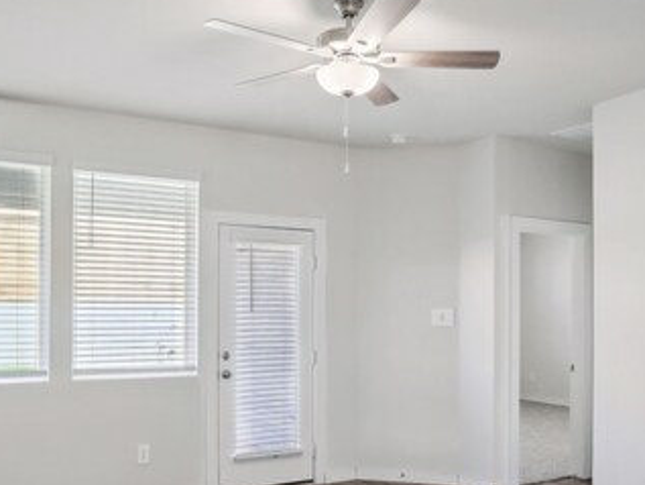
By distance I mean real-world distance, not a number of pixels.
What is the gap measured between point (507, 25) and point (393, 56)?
663 millimetres

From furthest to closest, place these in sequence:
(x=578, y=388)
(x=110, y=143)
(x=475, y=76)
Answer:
1. (x=578, y=388)
2. (x=110, y=143)
3. (x=475, y=76)

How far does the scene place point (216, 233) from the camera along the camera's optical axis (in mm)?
4900

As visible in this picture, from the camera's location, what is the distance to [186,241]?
4.82m

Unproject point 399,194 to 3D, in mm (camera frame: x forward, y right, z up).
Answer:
(5496, 616, 367)

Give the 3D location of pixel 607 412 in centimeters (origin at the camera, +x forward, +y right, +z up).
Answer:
(411, 175, -105)

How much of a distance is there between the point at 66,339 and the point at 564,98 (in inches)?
135

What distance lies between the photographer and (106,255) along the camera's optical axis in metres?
4.56

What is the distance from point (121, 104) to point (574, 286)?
12.2 feet

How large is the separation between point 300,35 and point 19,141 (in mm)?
2088

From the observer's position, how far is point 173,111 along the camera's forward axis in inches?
179

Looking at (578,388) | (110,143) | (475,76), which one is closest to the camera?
(475,76)

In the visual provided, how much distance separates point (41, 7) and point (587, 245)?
14.1 feet

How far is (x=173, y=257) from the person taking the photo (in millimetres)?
4774

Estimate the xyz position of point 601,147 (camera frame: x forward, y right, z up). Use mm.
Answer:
(4304, 1731, 577)

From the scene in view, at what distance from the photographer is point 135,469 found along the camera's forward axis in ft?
14.7

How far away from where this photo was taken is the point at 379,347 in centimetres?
539

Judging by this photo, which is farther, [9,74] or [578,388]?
[578,388]

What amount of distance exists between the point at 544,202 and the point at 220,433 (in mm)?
2974

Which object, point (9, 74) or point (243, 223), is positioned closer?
point (9, 74)

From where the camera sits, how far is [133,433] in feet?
14.8

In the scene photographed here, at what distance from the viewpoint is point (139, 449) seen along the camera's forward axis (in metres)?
4.51
